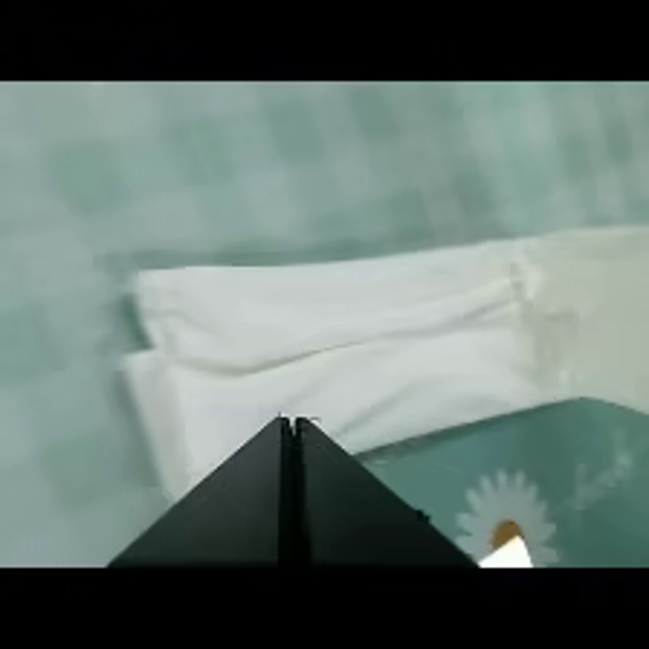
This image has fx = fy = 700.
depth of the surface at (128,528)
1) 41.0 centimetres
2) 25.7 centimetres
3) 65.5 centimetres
1)
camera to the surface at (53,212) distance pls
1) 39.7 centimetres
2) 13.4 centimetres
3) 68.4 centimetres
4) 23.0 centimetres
1)
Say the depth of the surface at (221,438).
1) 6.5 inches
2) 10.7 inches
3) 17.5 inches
3)
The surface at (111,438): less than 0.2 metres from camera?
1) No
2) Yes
1)
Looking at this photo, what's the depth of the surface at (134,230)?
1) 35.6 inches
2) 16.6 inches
2)
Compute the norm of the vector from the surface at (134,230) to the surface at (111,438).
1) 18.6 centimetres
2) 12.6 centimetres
2)
